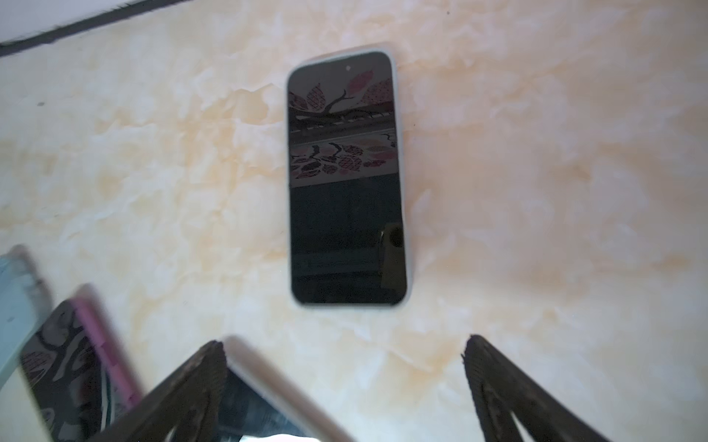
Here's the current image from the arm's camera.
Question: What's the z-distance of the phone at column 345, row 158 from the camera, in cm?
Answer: 15.5cm

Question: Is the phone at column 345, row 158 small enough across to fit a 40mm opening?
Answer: Nope

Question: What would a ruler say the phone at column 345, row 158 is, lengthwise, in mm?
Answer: 148mm

